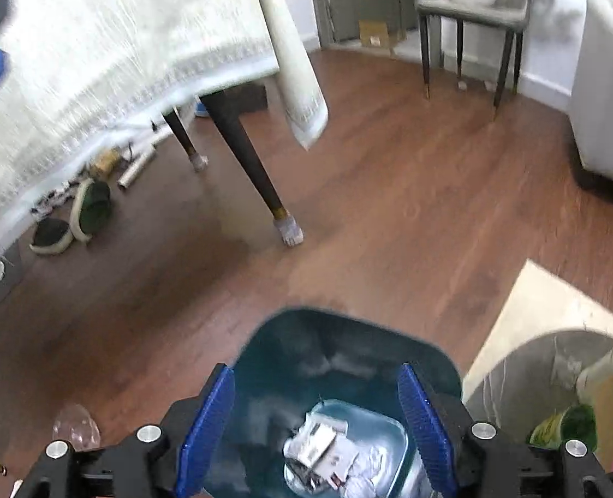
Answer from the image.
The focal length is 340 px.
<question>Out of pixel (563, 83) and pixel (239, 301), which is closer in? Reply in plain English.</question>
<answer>Pixel (239, 301), it seems.</answer>
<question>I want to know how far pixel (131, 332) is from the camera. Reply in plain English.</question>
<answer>Somewhere near 70.8 cm.</answer>
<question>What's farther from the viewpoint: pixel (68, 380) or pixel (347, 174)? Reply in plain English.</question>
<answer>Pixel (347, 174) is further.</answer>
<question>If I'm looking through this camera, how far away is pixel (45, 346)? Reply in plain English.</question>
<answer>About 72.1 cm.</answer>
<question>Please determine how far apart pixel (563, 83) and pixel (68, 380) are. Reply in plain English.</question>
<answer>Somewhere around 213.0 cm.</answer>
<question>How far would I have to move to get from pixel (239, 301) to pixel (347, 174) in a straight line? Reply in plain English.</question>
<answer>Estimated: 48.4 cm.</answer>
